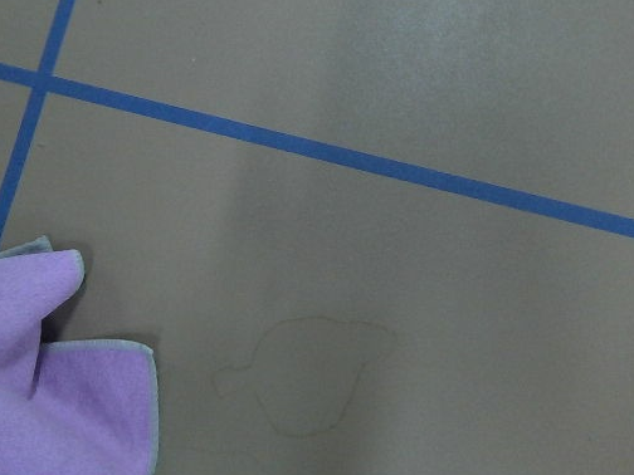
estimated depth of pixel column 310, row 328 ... 33.2 centimetres
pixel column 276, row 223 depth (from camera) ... 33.9 centimetres
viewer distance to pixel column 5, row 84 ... 35.7 centimetres
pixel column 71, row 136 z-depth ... 35.1 centimetres
